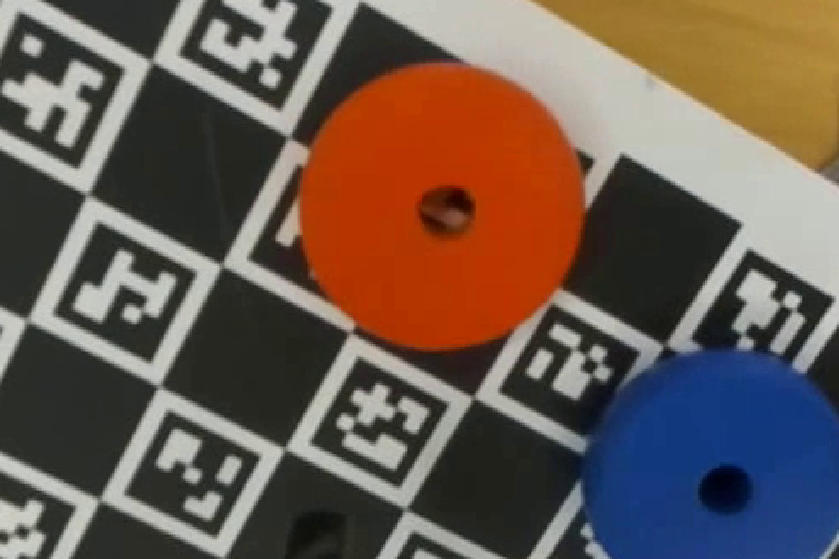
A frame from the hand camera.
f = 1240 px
the orange disc @ (438, 185) width = 3.7 centimeters
the orange disc @ (438, 185) distance from viewpoint = 15.8 centimeters
camera-to-blue disc @ (716, 456) distance = 17.1 centimeters
